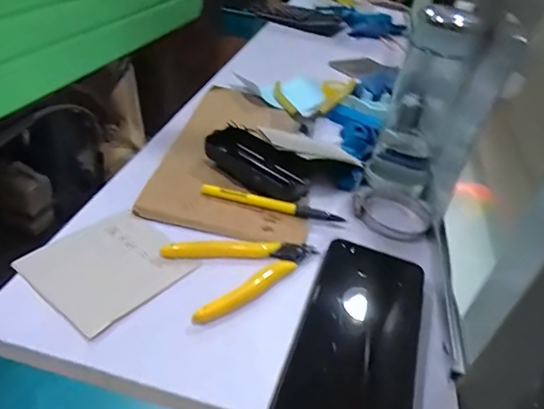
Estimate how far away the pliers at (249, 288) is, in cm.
34.0
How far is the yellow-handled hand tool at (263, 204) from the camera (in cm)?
39.5
